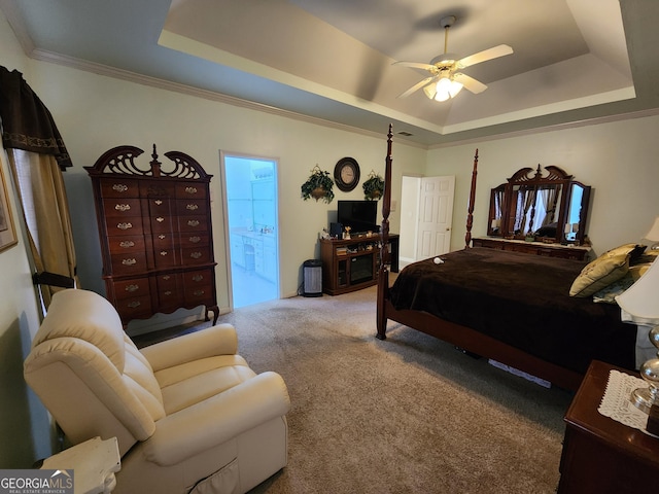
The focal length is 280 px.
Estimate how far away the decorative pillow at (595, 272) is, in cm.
180.3
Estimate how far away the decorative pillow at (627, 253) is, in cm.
207.4
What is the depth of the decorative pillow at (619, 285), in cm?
184.0
